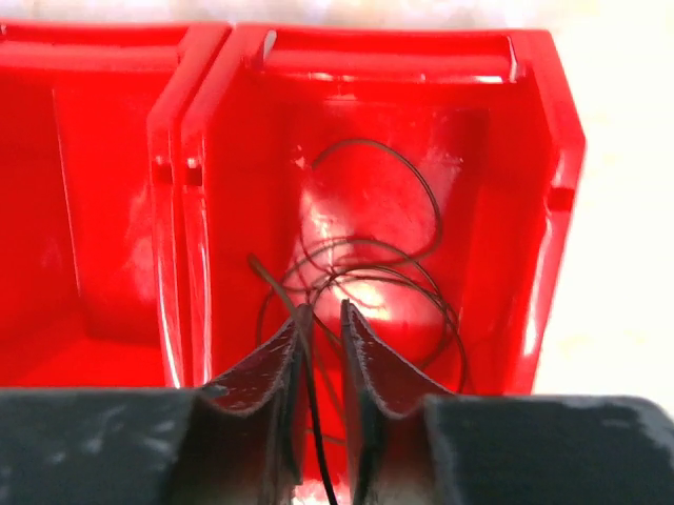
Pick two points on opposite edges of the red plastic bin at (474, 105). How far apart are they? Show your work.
Real size ~ 12.0 cm
Edge pixels: (184, 206), (570, 213)
Size in the image = sqrt((570 - 184)**2 + (213 - 206)**2) = 386 px
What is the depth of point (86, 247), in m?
0.232
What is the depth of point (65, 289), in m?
0.229
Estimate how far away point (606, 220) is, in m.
0.193
